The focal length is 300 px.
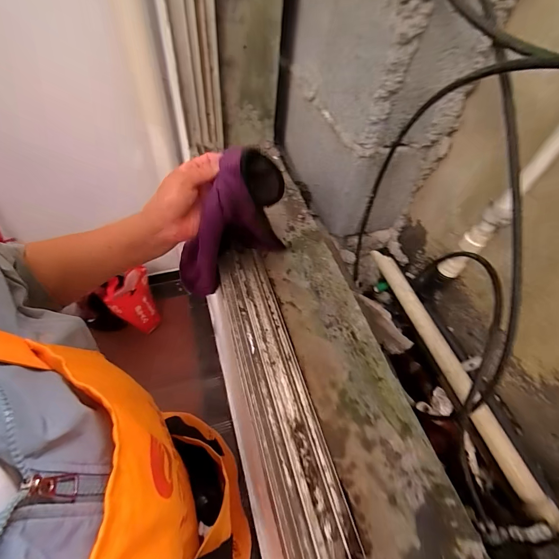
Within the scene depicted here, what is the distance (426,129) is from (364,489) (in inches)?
20.41

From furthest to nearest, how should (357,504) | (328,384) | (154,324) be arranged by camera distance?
(154,324)
(328,384)
(357,504)

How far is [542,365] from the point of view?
44.3 cm

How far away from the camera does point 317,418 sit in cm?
38.5

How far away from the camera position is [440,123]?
0.480 metres

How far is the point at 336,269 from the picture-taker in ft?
1.763

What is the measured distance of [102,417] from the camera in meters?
0.218

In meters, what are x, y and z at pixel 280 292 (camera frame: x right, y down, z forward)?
(0.002, 0.021, 0.503)

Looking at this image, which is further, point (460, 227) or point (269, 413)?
point (460, 227)

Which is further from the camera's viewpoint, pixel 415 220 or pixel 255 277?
pixel 415 220

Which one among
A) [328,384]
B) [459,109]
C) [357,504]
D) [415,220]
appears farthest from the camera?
[415,220]

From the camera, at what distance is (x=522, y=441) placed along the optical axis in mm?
499

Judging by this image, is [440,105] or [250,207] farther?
[440,105]

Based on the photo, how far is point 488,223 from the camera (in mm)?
453

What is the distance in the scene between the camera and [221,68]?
0.619 m

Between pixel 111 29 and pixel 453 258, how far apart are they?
1.556 metres

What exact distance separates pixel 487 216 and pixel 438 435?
0.380 metres

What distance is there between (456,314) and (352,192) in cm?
30.0

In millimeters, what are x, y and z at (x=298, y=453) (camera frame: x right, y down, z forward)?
(22, 204, 356)

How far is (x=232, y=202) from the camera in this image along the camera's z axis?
1.323 ft

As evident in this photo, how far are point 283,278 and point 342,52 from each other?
15.08 inches

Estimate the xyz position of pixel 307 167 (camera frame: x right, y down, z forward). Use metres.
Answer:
(0.066, -0.267, 0.726)

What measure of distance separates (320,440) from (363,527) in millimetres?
92
